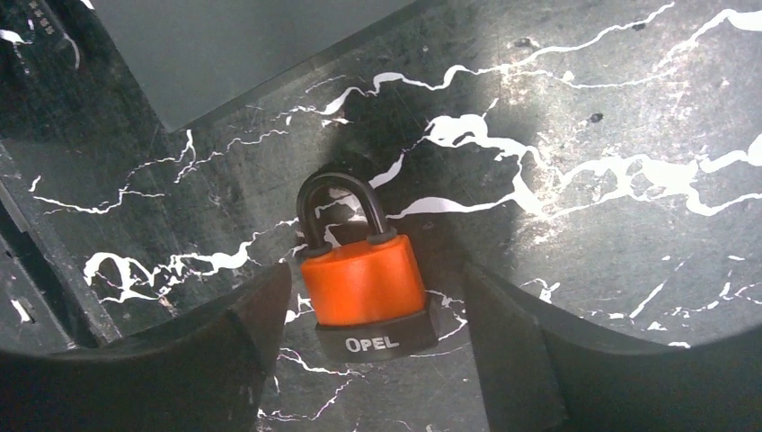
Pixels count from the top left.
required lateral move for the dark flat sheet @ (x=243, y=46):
Left
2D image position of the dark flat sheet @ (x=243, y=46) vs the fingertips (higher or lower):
Higher
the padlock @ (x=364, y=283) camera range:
5.4 inches
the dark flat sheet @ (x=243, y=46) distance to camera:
4.3 inches
